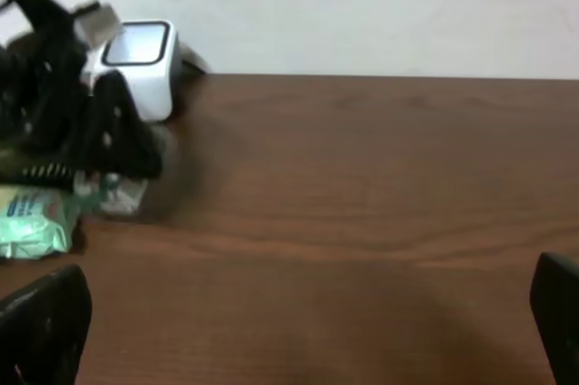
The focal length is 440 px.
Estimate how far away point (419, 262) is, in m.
0.313
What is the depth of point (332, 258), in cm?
31.8
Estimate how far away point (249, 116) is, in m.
0.506
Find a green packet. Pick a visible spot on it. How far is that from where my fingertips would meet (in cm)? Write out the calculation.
Where the fingertips would meet: at (301, 301), depth ≈ 9.5 cm
Green packet: at (28, 230), depth ≈ 30.4 cm
Forward = object depth - fingertip depth = 30.4 - 9.5 = 20.9 cm
Right of the fingertips ≈ -19.3 cm
Down from the fingertips ≈ 2.8 cm
Total distance = √(forward² + right² + down²) = √(20.9² + (-19.3)² + 2.8²) = 28.6 cm
